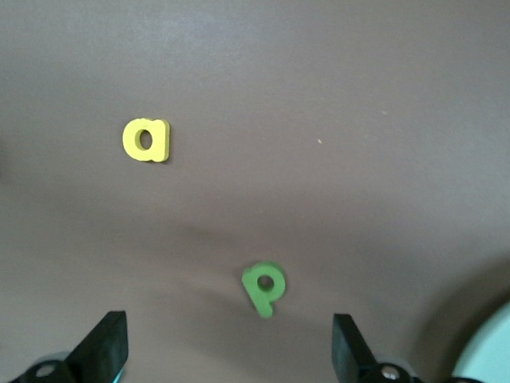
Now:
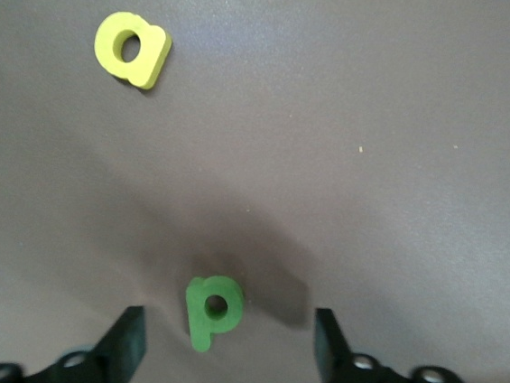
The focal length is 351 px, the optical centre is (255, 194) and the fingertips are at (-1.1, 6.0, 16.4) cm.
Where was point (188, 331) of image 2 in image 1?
[253, 306]
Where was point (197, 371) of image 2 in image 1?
[270, 332]
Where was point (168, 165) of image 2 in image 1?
[197, 202]
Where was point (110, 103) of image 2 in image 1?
[145, 177]
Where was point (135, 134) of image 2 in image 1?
[169, 191]
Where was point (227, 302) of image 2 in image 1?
[272, 278]
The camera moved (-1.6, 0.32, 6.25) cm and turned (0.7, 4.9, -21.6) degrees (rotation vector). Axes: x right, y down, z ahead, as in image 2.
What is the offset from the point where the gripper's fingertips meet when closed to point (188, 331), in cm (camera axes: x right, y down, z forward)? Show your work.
Same point in image 1: (253, 306)
Lens distortion: small
Corrected for the turn = (253, 306) rotated by (-0.7, -4.9, 21.6) degrees = (181, 297)
Disparity in y = 297 - 331 = -34 px
Pixels from centre = 297 - 194 = 103 px
Depth = (focal length * move down - pixels from centre * move ahead) / disparity = (351 * 0.32 - 103 * 6.25) / (-34) = (112.32 - 643.75) / (-34) = -531.43 / (-34) = 15.6 cm
Right of the camera = (x - centre x) * depth / focal length = (188 - 255) * 15.6 / 351 = -3.0 cm
Down from the camera = (y - centre y) * depth / focal length = (331 - 194) * 15.6 / 351 = 6.1 cm
Offset = (right, down, depth) - fingertips = (-3.0, 6.1, 15.6) - (-1.1, 6.0, 16.4) = (-1.9, 0.1, -0.8) cm
If I closed now, would that point be between the fingertips? yes
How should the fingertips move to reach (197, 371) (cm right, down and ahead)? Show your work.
Same point in image 1: (270, 332)
Lens distortion: small
Corrected for the turn = (270, 332) rotated by (-0.7, -4.9, 21.6) degrees = (187, 328)
Disparity in y = 328 - 371 = -43 px
Pixels from centre = 328 - 194 = 134 px
Depth = (focal length * move down - pixels from centre * move ahead) / disparity = (351 * 0.32 - 134 * 6.25) / (-43) = (112.32 - 837.5) / (-43) = -725.18 / (-43) = 16.9 cm
Right of the camera = (x - centre x) * depth / focal length = (197 - 255) * 16.9 / 351 = -2.8 cm
Down from the camera = (y - centre y) * depth / focal length = (371 - 194) * 16.9 / 351 = 8.5 cm
Offset = (right, down, depth) - fingertips = (-2.8, 8.5, 16.9) - (-1.1, 6.0, 16.4) = (-1.7, 2.5, 0.5) cm
If I closed now, would that point be between the fingertips? no
